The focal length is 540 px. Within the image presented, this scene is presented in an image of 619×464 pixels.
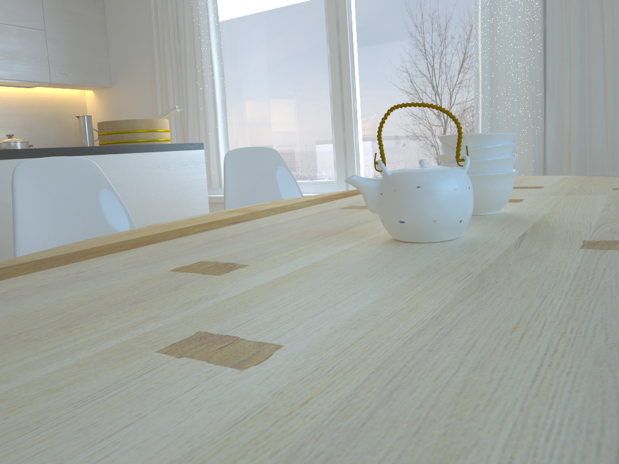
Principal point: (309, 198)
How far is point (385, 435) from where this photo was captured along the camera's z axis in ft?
0.91

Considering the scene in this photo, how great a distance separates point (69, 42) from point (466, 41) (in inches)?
128

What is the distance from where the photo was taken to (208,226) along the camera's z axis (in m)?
1.13

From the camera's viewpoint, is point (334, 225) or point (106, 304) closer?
point (106, 304)

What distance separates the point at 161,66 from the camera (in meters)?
4.44

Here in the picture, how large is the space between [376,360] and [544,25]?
10.0 feet

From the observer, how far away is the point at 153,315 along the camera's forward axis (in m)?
0.52

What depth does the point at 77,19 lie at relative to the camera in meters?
4.59

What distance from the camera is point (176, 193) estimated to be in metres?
2.84

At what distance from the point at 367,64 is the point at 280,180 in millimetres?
1754

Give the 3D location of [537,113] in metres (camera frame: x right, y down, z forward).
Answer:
(1.25, -0.46, 2.94)

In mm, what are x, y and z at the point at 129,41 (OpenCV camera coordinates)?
(-1585, -1379, 4700)

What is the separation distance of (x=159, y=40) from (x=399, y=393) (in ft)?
14.9

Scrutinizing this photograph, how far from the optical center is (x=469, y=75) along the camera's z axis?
3305 mm

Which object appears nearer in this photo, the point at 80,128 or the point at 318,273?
the point at 318,273

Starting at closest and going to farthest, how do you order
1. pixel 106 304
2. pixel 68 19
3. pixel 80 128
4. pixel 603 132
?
pixel 106 304, pixel 603 132, pixel 68 19, pixel 80 128

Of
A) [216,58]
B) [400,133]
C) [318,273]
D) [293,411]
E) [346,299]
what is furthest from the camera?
[216,58]

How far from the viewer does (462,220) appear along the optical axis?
0.78 meters

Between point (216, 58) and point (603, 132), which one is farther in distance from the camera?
point (216, 58)

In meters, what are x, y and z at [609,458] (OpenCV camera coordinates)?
(0.14, 0.12, 0.25)

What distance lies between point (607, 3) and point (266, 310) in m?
2.94

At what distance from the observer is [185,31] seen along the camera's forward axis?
422 cm

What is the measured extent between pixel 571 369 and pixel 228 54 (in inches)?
165
